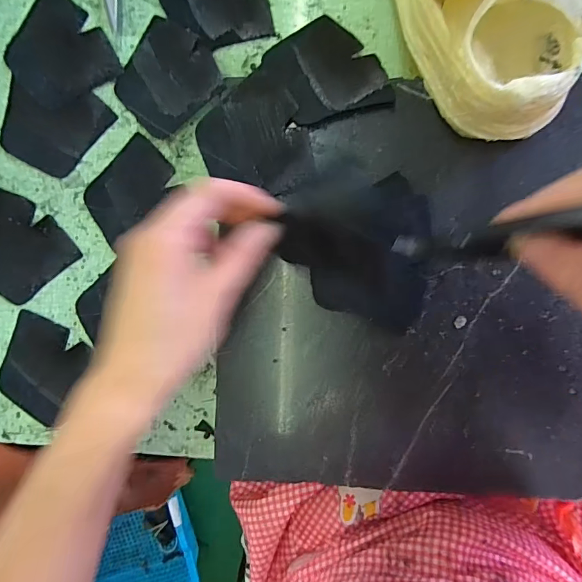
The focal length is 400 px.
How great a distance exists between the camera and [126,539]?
112.9 centimetres

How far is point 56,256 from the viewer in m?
0.33

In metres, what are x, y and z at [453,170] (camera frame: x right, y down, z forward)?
(0.114, -0.085, 0.276)

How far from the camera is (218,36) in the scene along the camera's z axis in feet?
1.01

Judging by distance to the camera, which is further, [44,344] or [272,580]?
[272,580]

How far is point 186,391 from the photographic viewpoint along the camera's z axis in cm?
33.1

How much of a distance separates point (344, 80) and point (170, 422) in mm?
295

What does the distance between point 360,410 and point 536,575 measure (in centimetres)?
22.4

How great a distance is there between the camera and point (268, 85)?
0.28m

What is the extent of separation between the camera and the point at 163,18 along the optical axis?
31.5 centimetres

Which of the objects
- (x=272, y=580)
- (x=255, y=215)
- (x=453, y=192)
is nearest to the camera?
(x=255, y=215)

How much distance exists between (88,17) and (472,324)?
0.38 meters

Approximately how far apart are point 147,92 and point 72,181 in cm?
9.4

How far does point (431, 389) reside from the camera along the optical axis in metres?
0.29

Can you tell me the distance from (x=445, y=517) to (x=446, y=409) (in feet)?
0.42

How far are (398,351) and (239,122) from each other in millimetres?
200

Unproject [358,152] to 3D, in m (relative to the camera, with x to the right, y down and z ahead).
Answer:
(0.049, -0.099, 0.283)

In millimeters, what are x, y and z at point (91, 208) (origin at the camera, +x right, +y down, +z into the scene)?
(-161, -67, 328)

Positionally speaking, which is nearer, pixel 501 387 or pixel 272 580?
pixel 501 387

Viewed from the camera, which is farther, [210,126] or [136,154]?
[136,154]

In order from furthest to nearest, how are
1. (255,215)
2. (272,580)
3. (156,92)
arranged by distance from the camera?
(272,580), (156,92), (255,215)

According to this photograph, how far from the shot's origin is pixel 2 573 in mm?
234

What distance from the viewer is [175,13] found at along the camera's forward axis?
313 mm
